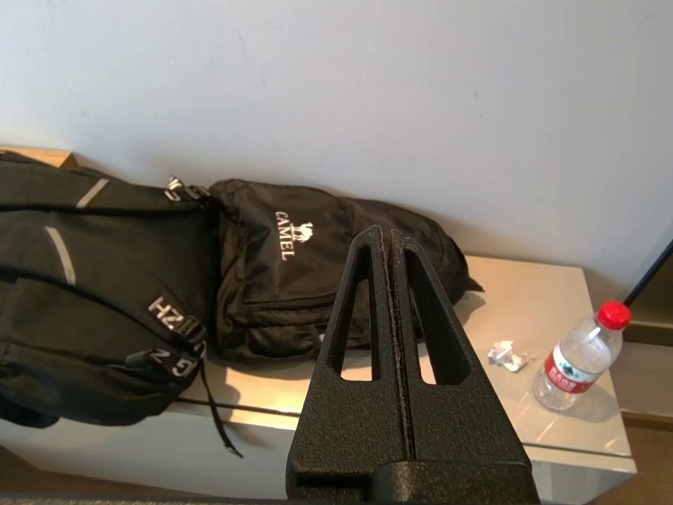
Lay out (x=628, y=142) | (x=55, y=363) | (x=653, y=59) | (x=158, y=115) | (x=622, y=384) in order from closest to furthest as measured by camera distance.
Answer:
(x=55, y=363) < (x=653, y=59) < (x=628, y=142) < (x=158, y=115) < (x=622, y=384)

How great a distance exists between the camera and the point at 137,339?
0.502 meters

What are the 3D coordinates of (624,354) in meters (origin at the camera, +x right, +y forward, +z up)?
(0.637, 0.979, -0.226)

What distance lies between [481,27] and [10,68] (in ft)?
2.146

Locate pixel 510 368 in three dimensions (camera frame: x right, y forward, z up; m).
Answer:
(0.254, 0.655, -0.170)

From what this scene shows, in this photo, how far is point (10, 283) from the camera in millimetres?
492

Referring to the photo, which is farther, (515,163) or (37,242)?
(515,163)

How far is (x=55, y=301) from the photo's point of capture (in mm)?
491

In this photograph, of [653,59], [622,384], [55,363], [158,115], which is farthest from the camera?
[622,384]

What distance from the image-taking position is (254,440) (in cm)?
66.2

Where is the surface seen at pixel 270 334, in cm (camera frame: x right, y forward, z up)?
(-8.9, 62.1, -11.3)

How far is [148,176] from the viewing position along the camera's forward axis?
78.9cm

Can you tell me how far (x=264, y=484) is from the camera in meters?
0.850

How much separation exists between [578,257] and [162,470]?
881 mm

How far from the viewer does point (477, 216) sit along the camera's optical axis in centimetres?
75.1

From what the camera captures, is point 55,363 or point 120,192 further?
point 120,192

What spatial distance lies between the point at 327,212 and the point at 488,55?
30.6 centimetres

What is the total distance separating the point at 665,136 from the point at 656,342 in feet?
1.724

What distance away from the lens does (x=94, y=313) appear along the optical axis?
0.498 metres

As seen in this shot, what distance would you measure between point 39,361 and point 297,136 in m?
0.434

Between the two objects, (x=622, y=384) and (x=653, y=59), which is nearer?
(x=653, y=59)

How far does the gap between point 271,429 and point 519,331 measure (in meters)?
0.403

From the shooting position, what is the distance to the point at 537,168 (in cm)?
66.5
